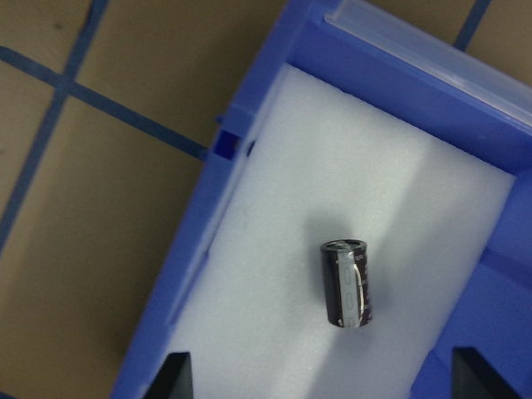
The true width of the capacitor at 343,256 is 2.9 cm.
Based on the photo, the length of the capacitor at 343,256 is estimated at 5.7 cm.
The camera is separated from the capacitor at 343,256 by 27.5 cm.
